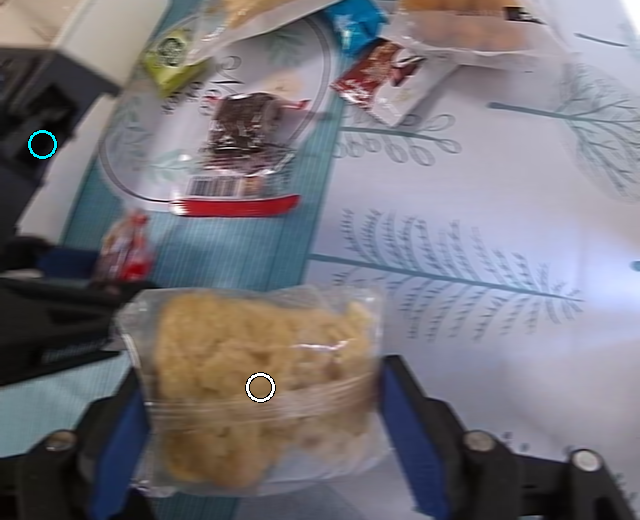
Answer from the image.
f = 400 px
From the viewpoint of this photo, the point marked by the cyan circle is 9 centimetres away.
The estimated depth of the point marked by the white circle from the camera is 10 centimetres.
